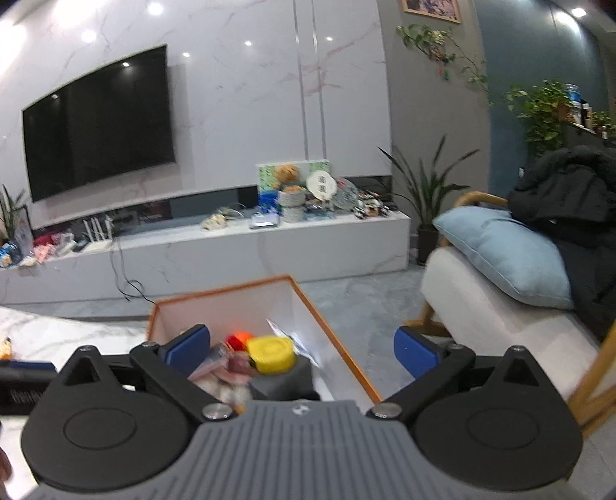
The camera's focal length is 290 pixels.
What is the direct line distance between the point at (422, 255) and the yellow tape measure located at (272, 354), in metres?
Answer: 1.456
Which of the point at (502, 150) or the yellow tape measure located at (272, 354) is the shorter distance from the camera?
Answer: yellow tape measure located at (272, 354)
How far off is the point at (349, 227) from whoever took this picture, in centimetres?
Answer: 143.3
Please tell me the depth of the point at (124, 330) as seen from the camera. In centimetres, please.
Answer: 51.1
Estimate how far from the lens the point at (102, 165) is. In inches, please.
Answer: 50.9
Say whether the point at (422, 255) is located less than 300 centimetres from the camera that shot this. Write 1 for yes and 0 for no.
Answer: 1
